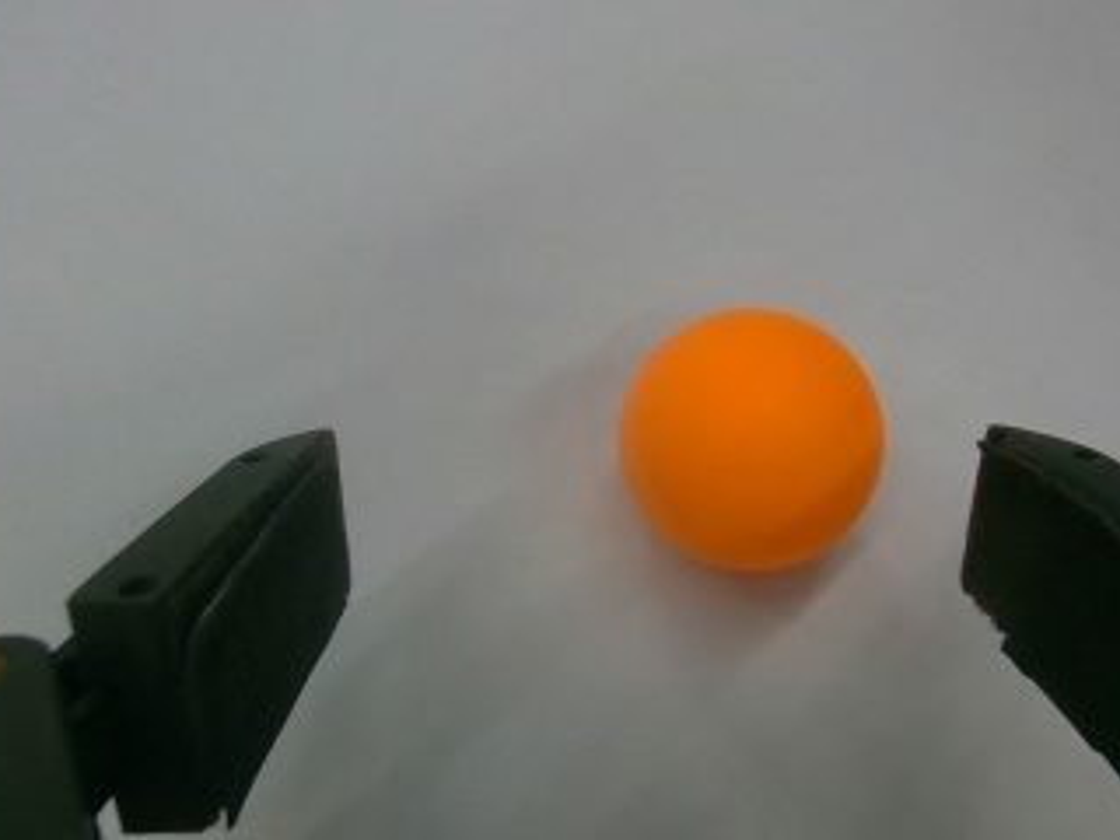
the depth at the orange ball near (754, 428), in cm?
That's 10.3 centimetres.
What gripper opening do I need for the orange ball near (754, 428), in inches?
1.5 inches wide.
